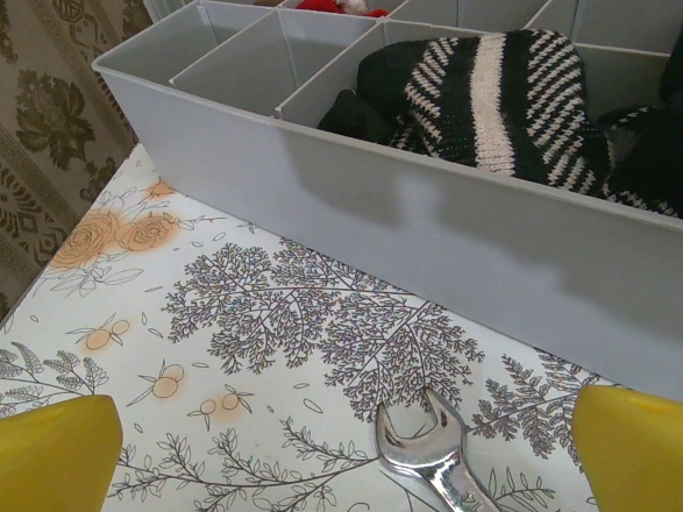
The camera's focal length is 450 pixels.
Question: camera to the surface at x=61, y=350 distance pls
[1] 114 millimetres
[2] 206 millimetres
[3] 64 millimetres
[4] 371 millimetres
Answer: 2

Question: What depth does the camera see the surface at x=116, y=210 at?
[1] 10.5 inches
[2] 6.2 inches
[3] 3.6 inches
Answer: 1

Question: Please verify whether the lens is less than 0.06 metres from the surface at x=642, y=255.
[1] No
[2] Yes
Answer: 1

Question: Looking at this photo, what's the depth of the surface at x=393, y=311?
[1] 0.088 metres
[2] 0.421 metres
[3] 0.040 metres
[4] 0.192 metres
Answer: 4

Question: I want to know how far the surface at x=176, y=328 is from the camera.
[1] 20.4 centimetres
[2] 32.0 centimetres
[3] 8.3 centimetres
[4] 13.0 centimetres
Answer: 1

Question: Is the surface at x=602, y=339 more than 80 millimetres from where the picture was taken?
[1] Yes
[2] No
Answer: 1

